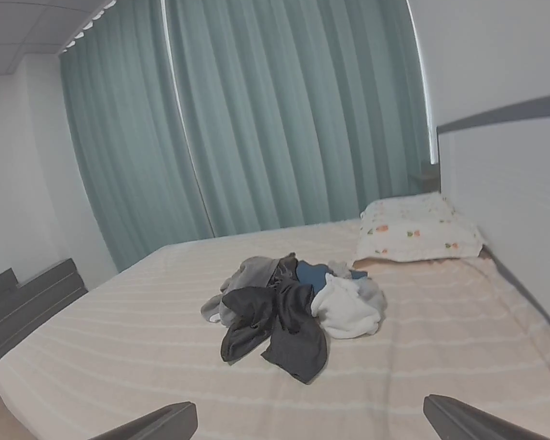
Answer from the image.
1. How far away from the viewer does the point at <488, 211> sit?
~61.6 centimeters
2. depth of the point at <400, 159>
~155.7 centimeters
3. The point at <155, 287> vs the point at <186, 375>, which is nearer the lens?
the point at <186, 375>
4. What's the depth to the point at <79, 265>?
~243.0 centimeters
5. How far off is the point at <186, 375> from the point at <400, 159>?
~167.4 centimeters
